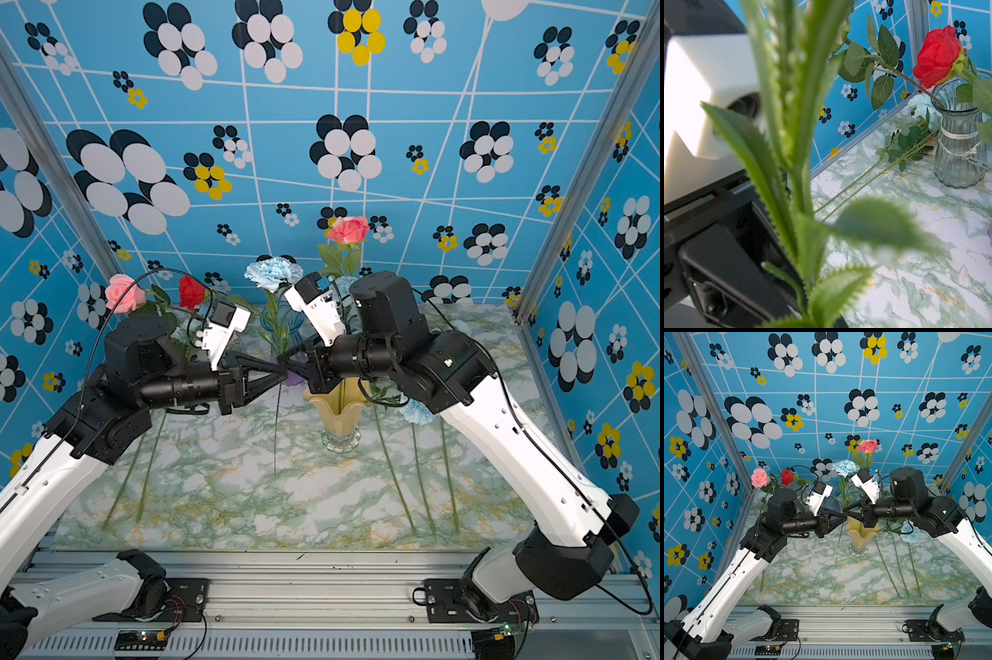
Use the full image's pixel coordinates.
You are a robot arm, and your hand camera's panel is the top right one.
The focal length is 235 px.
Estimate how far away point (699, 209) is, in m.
0.12
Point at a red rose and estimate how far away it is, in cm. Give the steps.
Location: (939, 55)
Endpoints: (922, 48), (952, 64)
Span in pixels = √((952 − 922)² + (64 − 48)²) = 34 px
True span ≈ 4.7 cm
Distance from the camera = focal length × true span / span in pixels = 235 × 4.7 / 34 = 32.5 cm
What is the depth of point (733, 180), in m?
0.14
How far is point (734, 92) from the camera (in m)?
0.07
